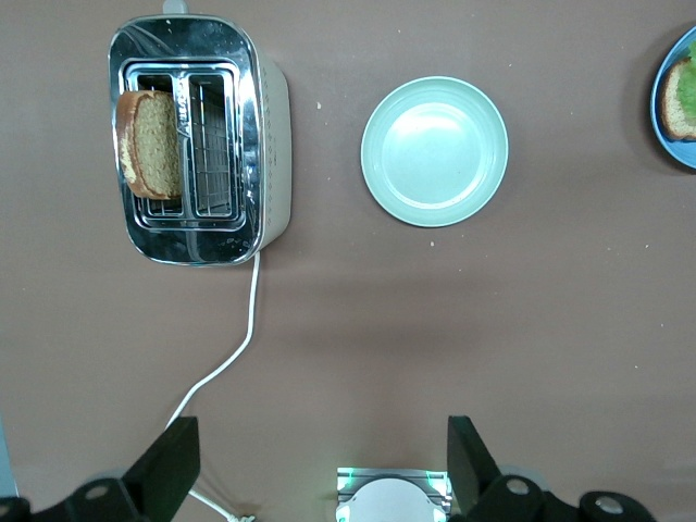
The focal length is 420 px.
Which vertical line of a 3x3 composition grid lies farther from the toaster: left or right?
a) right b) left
a)
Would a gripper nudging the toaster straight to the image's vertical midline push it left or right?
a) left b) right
b)
